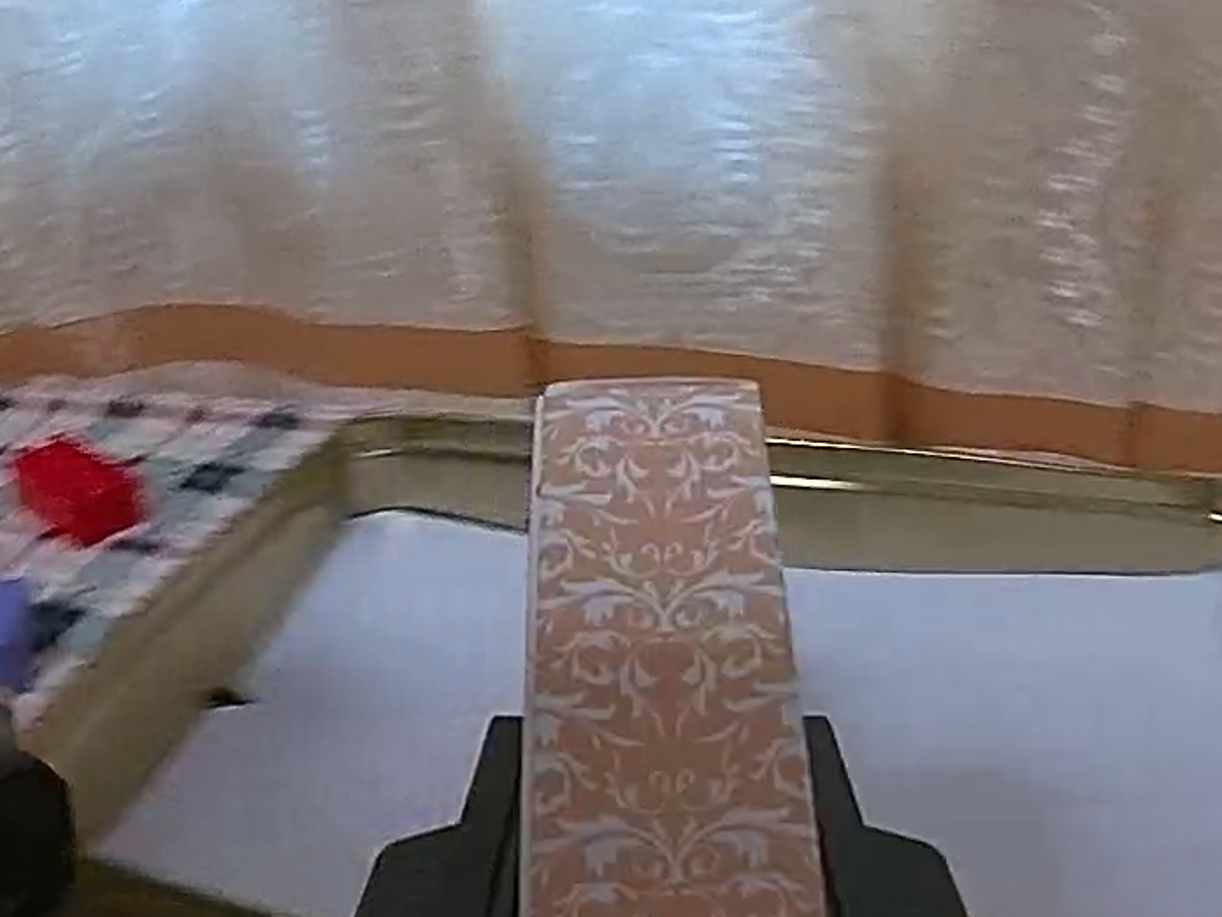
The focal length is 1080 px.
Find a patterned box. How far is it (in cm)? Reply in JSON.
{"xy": [671, 858], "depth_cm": 8.4}
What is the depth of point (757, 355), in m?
0.43
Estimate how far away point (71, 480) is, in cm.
36.5
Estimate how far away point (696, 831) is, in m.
0.09
